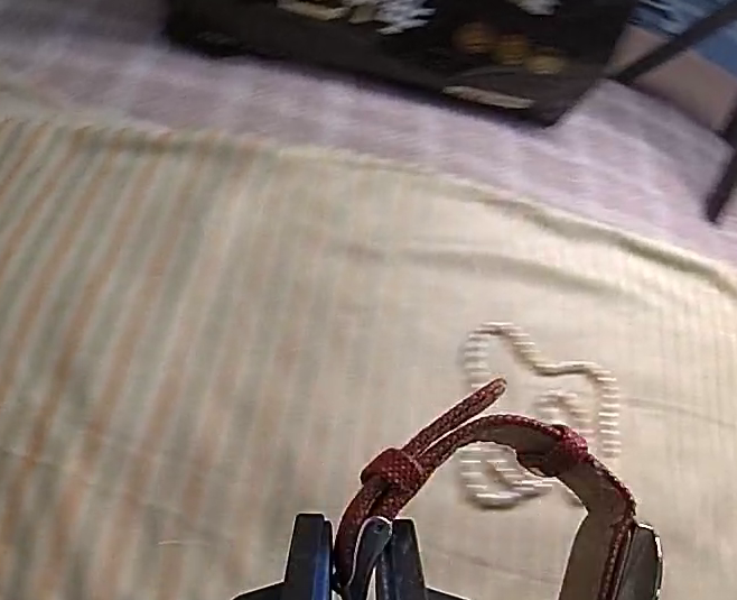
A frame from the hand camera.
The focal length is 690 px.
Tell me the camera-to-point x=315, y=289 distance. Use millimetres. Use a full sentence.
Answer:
From the lens, point x=315, y=289 is about 269 millimetres away.
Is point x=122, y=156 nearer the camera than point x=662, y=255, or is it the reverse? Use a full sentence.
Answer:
Of point x=122, y=156 and point x=662, y=255, the shallower in depth is point x=122, y=156.
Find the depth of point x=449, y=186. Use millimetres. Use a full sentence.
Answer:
Relative to the camera, point x=449, y=186 sits at a depth of 324 millimetres.
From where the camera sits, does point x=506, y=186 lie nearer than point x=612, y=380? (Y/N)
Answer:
N
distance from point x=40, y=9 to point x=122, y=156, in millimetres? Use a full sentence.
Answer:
The distance separating point x=40, y=9 and point x=122, y=156 is roughly 129 millimetres.
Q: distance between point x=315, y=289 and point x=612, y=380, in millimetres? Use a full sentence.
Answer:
Measured in 3D, the distance from point x=315, y=289 to point x=612, y=380 is 137 millimetres.
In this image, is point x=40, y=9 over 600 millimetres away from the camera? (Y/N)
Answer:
N
